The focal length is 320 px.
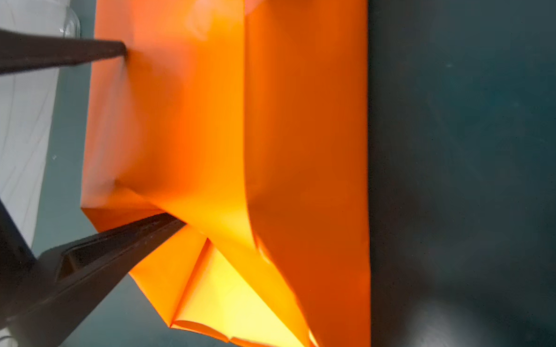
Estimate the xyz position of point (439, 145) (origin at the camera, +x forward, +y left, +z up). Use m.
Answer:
(0.123, -0.067, 0.011)

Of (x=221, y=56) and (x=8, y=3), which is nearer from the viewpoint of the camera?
(x=221, y=56)

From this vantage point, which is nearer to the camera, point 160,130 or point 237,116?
point 237,116

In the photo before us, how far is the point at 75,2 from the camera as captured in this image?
1.806 ft

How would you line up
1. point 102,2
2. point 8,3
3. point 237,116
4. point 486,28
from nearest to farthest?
point 237,116
point 486,28
point 102,2
point 8,3

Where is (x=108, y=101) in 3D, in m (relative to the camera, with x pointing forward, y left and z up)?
(0.166, 0.081, 0.032)

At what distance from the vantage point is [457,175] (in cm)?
11.7

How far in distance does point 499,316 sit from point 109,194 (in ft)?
0.548

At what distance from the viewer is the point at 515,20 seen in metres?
0.111

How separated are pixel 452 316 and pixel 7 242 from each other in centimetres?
19.9

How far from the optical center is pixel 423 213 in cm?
12.4

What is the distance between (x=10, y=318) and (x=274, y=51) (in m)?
0.131

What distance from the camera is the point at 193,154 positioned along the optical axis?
10.8 cm

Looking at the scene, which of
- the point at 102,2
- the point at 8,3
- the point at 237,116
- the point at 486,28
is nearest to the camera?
the point at 237,116

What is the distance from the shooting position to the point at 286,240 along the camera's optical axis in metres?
0.097

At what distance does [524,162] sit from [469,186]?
0.063 feet

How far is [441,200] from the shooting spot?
119 millimetres

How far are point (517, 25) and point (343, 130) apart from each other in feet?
0.238

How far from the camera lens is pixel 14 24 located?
446 millimetres

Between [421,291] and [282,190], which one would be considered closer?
[282,190]

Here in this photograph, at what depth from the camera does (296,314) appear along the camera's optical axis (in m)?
0.100

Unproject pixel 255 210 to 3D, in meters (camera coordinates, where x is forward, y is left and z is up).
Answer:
(0.091, 0.006, -0.010)

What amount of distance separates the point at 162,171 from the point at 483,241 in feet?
0.396
